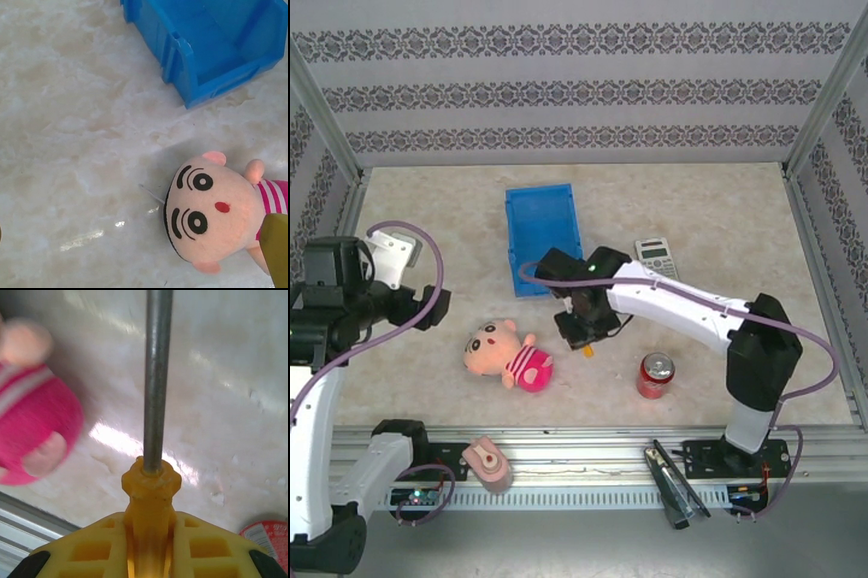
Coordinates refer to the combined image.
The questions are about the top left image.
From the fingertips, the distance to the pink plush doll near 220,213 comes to 8.1 in.
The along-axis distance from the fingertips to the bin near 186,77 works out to 10.4 in.
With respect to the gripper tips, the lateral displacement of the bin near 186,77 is 2.8 in to the right.
